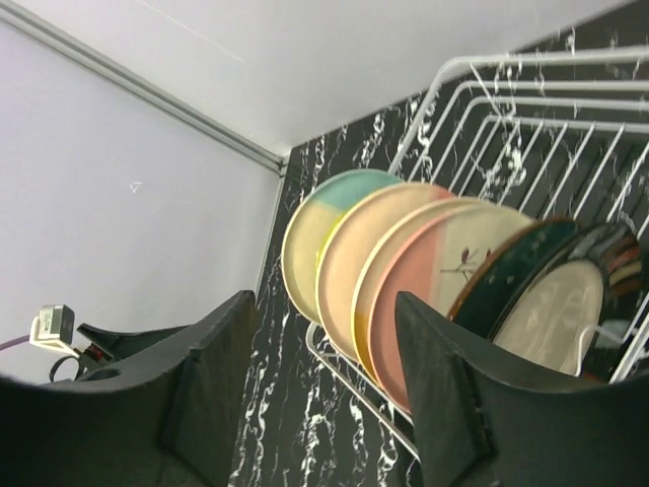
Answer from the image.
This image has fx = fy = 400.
### Depth of the dish rack at (507,112) from the viewer? Answer in a sentence.
I'd estimate 53.7 cm.

### How distant is point (385,451) from the dark sprig at (446,270)? Tell me briefly.
Somewhere around 29.1 cm.

### Camera-to-dark sprig at (446,270) range? Answer in a sentence.
The depth is 34.6 cm.

### Relative to the camera, is point (357,97) nearer than point (560,148)?
nope

### What's the distance between the dish rack at (507,112) and the plates at (435,293)? Answer in a sentence.
That's roughly 33.2 cm.

### How do the plates at (435,293) and point (343,333) compare, which is closer to the camera? Answer in a sentence.
The plates at (435,293) are closer to the camera.

